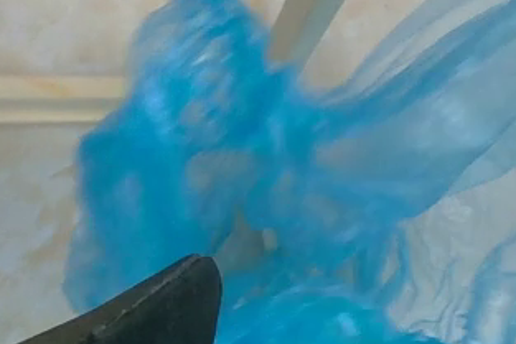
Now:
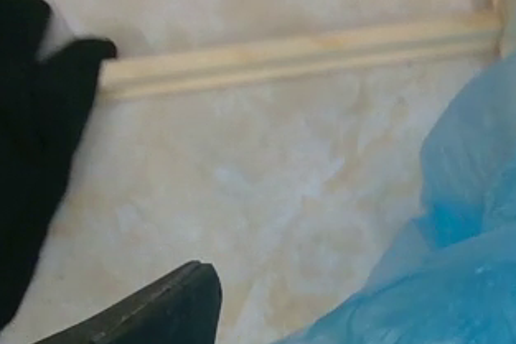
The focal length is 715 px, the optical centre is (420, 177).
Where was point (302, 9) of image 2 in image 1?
[19, 50]
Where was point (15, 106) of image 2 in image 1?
out of view
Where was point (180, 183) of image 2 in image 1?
out of view
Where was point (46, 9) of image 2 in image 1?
out of view
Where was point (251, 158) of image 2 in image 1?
out of view
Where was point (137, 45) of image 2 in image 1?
out of view
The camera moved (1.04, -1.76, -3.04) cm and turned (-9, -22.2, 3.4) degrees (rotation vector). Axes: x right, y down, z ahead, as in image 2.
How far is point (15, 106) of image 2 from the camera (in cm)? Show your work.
Same point in image 1: out of view, so can't triangulate
Depth by eye ~ 40.9 cm
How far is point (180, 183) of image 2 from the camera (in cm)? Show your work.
Same point in image 1: out of view, so can't triangulate
Depth by eye ~ 44.8 cm
